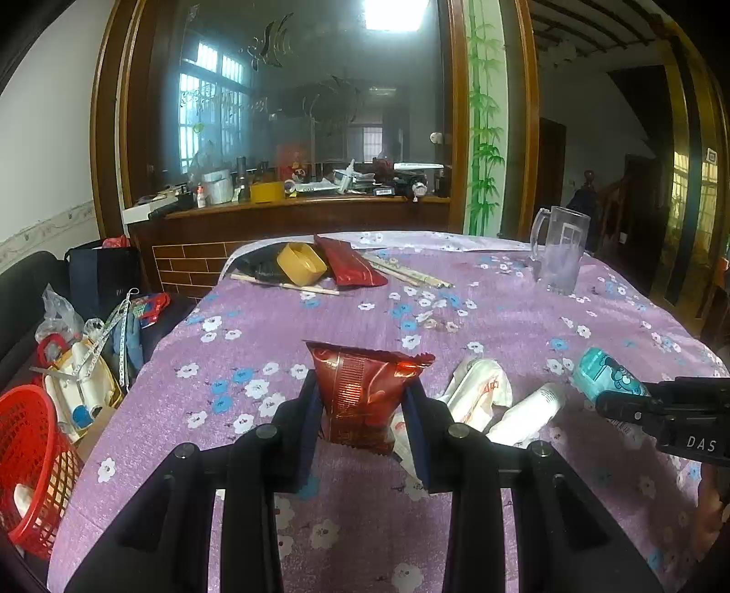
Input: I'm wondering how far the spot at (x=462, y=181) is from the spot at (x=483, y=85). Measure in cm.
Output: I get 41.8 cm.
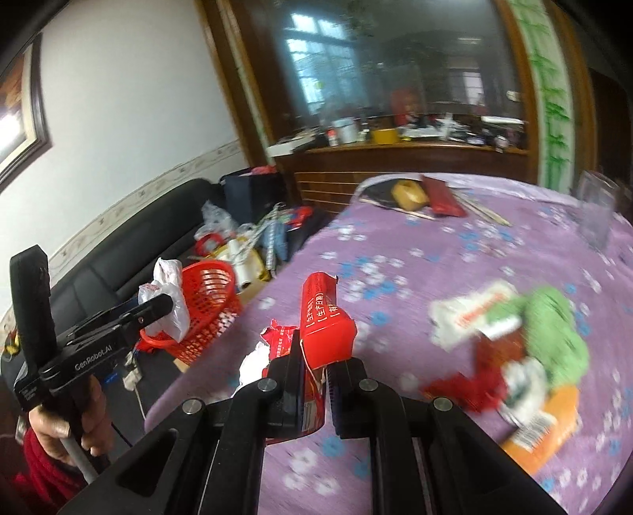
Input: I'm wondering how far the spot at (x=505, y=277) is from the spot at (x=461, y=99). Measure in cm.
Output: I get 81.2 cm.
